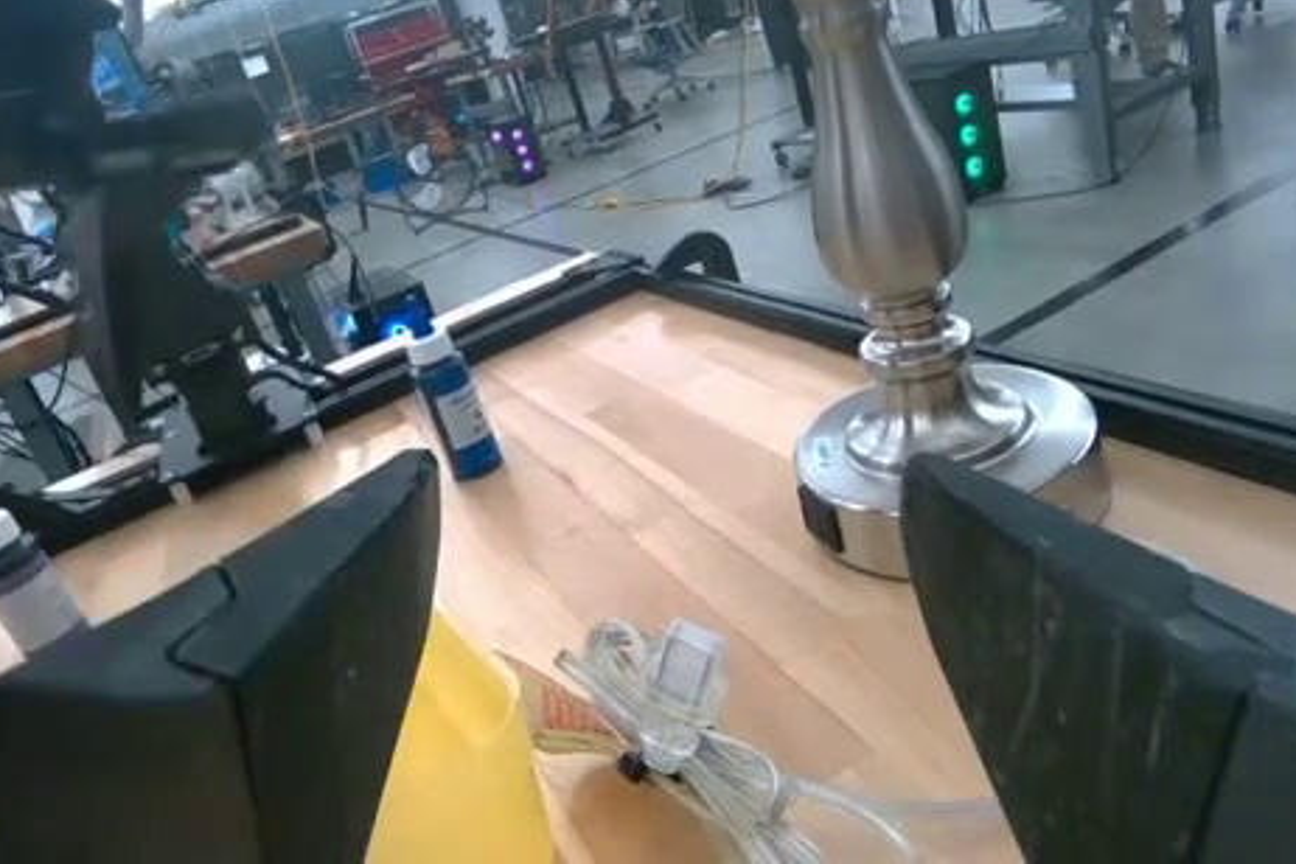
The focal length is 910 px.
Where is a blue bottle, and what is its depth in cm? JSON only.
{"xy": [441, 371], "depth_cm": 56.5}
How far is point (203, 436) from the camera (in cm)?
71.1
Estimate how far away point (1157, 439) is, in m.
0.403
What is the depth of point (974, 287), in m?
2.493
